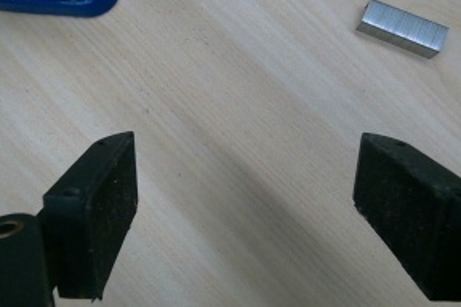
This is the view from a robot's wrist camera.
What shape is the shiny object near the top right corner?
A small rectangular block
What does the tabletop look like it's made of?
Wood or wood-look laminate
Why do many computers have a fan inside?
The fan moves air through the computer to keep its parts from overheating.
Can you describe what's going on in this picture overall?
Two black gripper fingers are spread apart above a pale surface with a wood grain. A silvery strip of staples lies near the top right, and part of something blue shows at the top left. The middle of the surface between the fingers is empty.
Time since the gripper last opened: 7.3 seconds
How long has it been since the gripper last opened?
7.3 seconds
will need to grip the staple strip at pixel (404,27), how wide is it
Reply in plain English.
1.5cm
